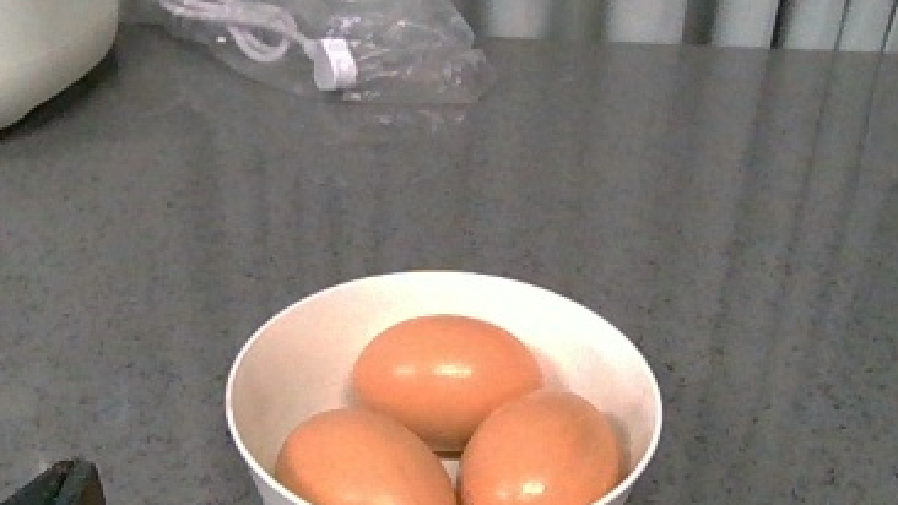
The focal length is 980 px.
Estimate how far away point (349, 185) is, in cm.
49.4
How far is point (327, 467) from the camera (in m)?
0.25
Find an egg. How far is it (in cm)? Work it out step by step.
Pixel: (541, 457)
Edges: (459, 488), (613, 430)
Apparent span = sqrt((613 - 459)^2 + (488 - 430)^2) = 165 px
Actual span: about 4.4 cm
Depth = focal length * actual span / apparent span = 980 * 4.4 / 165 = 26.1 cm
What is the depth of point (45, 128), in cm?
54.7
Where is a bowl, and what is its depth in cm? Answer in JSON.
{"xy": [290, 366], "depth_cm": 29.2}
